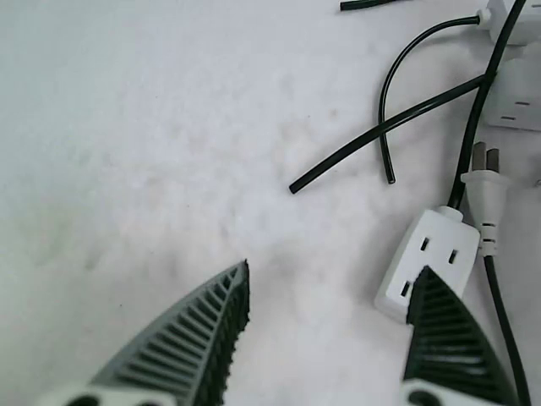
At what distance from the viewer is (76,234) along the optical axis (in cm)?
17.6

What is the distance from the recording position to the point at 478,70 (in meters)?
0.19

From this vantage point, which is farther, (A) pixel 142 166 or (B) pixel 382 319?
(A) pixel 142 166

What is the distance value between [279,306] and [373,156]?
79 mm

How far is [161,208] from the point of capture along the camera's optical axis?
0.18 meters

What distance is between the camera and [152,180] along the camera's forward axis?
18.1 centimetres

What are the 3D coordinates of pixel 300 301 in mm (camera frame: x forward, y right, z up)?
(159, 16, -42)

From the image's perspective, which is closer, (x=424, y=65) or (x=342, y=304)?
(x=342, y=304)

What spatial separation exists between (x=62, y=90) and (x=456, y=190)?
0.646 feet

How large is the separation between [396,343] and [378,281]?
0.97 inches

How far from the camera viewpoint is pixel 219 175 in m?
0.18

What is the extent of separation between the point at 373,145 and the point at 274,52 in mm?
69

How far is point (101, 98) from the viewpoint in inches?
7.78

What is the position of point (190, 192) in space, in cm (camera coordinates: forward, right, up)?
(17.8, -3.3, 0.3)

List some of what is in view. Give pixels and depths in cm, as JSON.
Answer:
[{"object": "white two-prong plug", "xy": [483, 189], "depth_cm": 16.0}, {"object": "white desk", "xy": [128, 126], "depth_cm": 19.1}, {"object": "white outlet socket", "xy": [431, 249], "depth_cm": 15.1}]

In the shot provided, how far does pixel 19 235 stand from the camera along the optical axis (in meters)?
0.18

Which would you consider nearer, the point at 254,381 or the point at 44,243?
the point at 254,381

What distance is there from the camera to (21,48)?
0.696ft
